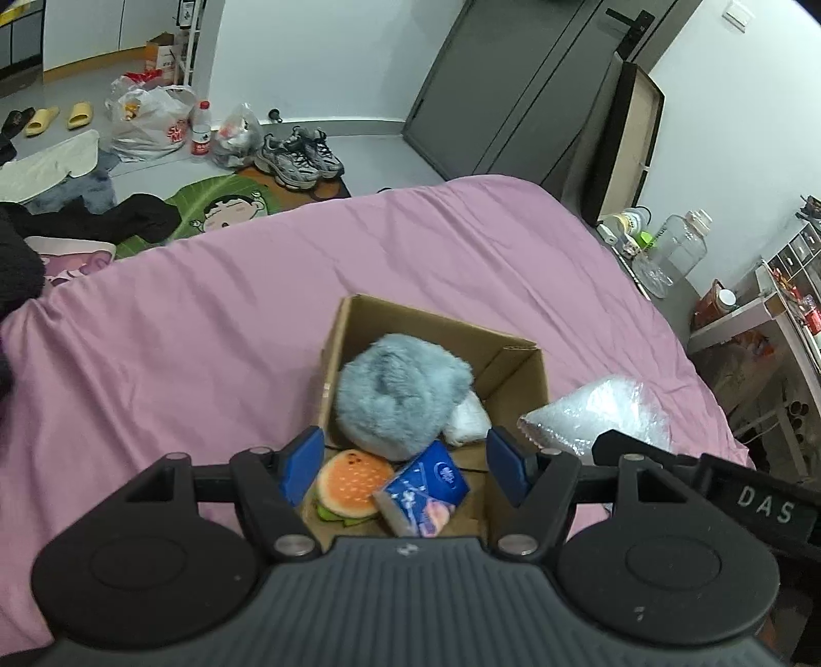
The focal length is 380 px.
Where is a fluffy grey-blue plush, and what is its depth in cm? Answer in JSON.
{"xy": [400, 395], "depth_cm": 24.1}
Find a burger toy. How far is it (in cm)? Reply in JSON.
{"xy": [351, 482], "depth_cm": 23.9}
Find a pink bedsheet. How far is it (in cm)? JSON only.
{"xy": [205, 333], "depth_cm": 28.8}
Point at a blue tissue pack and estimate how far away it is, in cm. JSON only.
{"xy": [423, 487], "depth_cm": 24.4}
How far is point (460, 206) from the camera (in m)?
0.517
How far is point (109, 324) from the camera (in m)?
0.252
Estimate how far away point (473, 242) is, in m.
0.477
